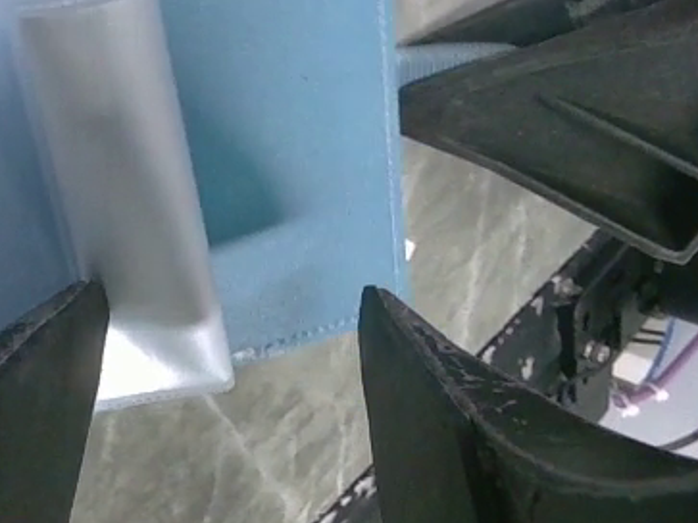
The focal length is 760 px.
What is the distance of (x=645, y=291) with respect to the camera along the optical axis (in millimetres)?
415

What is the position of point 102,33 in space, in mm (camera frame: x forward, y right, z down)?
(117, -40, -37)

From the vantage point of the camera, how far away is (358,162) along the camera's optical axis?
0.565 ft

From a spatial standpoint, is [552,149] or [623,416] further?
[623,416]

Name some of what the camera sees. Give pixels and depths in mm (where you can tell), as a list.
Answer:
- bulging clear inner pocket (108, 150)
- card holder (291, 74): 158 mm

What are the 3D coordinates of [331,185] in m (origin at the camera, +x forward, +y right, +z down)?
(0.172, -0.004, -0.017)

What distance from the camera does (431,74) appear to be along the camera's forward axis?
0.634 ft

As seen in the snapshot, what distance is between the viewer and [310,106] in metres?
0.162

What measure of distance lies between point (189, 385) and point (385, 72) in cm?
8.1

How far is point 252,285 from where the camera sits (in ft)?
0.577

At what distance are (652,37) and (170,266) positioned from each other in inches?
4.51

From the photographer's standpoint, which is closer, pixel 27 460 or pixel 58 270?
pixel 27 460

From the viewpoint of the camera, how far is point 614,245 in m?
0.391

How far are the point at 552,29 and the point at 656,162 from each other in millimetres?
44

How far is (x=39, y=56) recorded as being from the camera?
0.117m

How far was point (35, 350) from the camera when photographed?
0.106m
